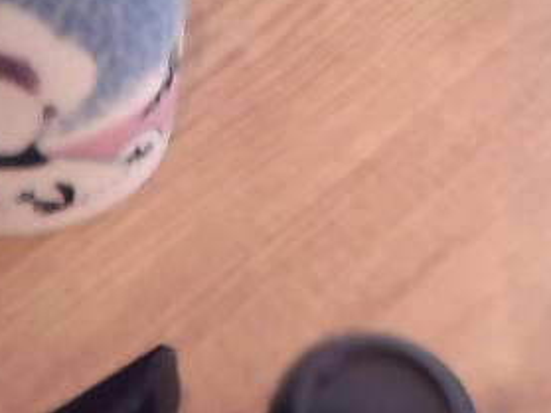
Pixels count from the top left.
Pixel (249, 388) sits 22 cm from the camera.
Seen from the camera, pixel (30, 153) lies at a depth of 21 cm.
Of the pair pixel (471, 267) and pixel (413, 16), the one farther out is pixel (413, 16).
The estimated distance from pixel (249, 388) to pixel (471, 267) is 7 cm.
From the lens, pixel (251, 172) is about 26 cm away.
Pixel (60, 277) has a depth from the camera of 23 cm.
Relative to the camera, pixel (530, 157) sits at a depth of 27 cm.
